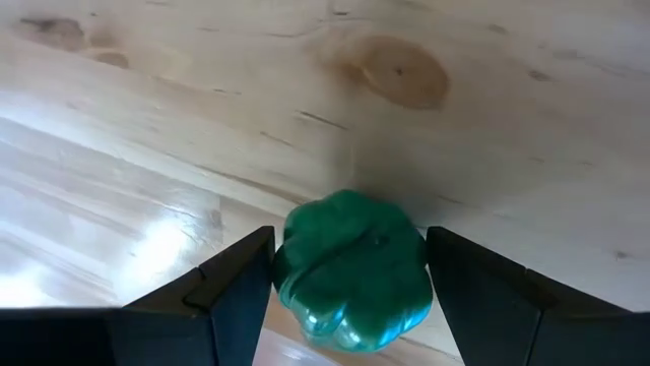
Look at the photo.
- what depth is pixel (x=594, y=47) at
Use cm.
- 7.3 cm or so.
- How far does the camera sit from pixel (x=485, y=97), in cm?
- I'd estimate 8.5 cm.
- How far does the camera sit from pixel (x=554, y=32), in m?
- I'd estimate 0.074 m.
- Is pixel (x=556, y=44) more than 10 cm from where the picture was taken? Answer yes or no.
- No.
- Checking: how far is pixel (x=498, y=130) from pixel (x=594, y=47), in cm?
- Close to 2.6 cm.
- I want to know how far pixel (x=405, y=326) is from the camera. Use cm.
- Estimated at 9.1 cm.
